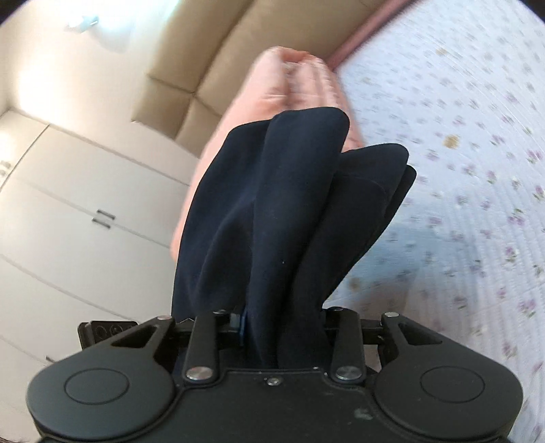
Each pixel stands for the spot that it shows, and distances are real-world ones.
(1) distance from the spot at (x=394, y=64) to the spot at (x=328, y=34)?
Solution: roughly 12.5 in
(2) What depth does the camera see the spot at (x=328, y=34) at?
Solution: roughly 21.4 in
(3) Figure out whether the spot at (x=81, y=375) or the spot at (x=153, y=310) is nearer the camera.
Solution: the spot at (x=81, y=375)
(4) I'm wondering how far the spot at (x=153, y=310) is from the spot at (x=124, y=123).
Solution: roughly 44.3 in
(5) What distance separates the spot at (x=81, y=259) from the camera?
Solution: roughly 40.9 in
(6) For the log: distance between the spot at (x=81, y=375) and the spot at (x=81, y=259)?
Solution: roughly 55.1 in
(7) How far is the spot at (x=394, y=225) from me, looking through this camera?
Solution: roughly 10.8 in
